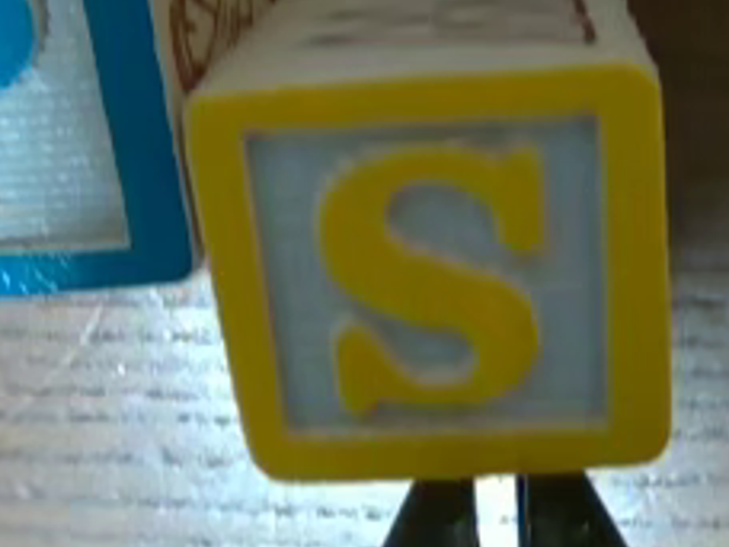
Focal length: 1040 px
**Question:** Camera distance of the point at [20, 481]? [mm] A rough figure will do.
**Answer:** 120

**Question:** Estimate how far from the lens the point at [458, 196] is. [mm] A rough figure will do.
**Answer:** 65

**Question:** What distance separates the point at [206, 417] from the camera? [mm] A rough figure will do.
**Answer:** 113

**Question:** At what distance from the camera does the point at [388, 78] appear? [mm] A rough figure will do.
**Answer:** 63

**Question:** What is the depth separation between the point at [362, 206] and the point at [714, 65], the farther of the two? [mm] A rough figure will do.
**Answer:** 22

**Question:** What is the depth value of the point at [330, 401]? [mm] A rough figure will do.
**Answer:** 73

**Question:** Say how far the point at [330, 401] is from the point at [362, 206]. [mm] A rough figure will do.
**Answer:** 15

**Question:** Find the real distance, not the image one, between the point at [206, 417] and the point at [714, 65]. [mm] A rough figure will do.
**Answer:** 63

